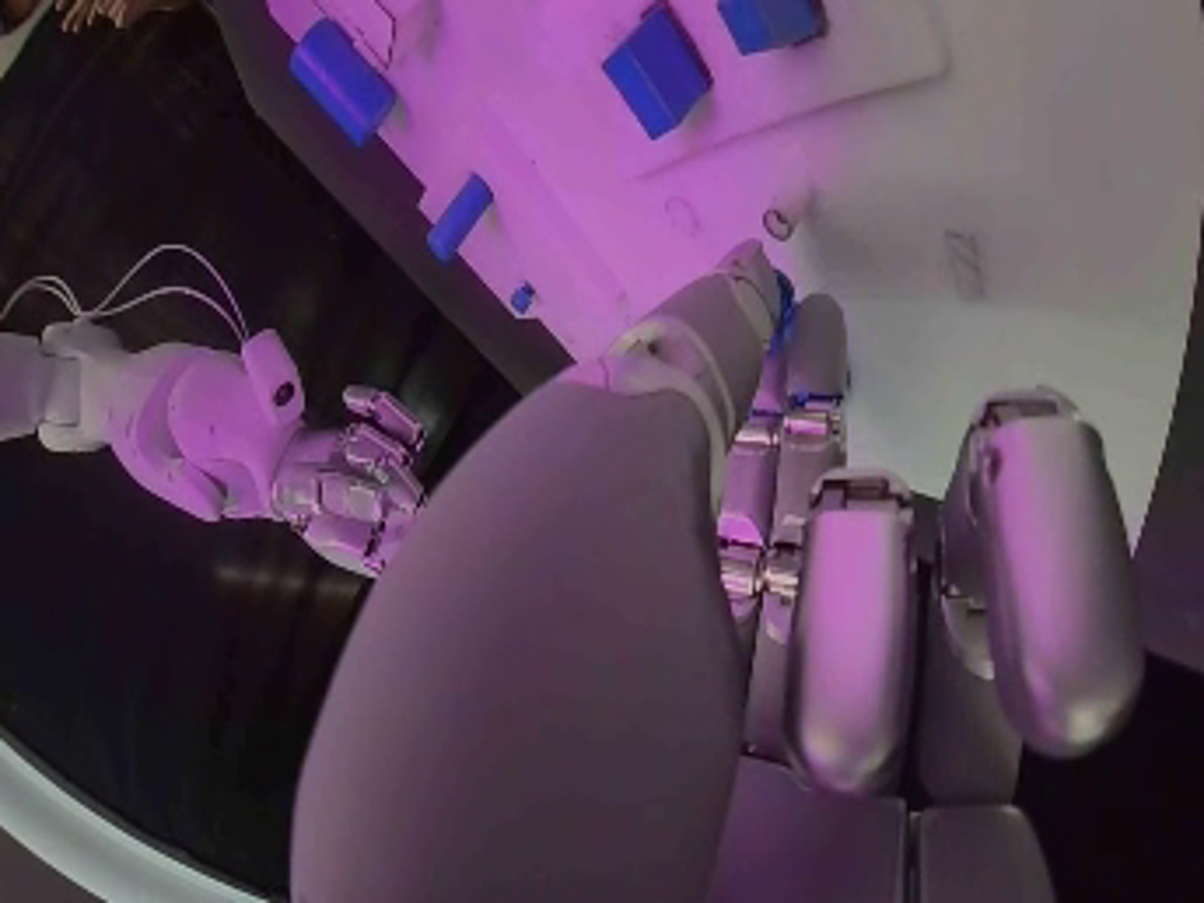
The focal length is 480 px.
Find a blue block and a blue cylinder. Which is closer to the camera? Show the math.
Blue block: pixel (659, 68), depth ≈ 9.9 cm
Blue cylinder: pixel (449, 232), depth ≈ 21.4 cm
Compare the depths: 9.9 < 21.4
Answer: blue block
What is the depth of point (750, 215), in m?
0.150
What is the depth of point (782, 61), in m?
0.093
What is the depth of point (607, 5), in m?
0.104
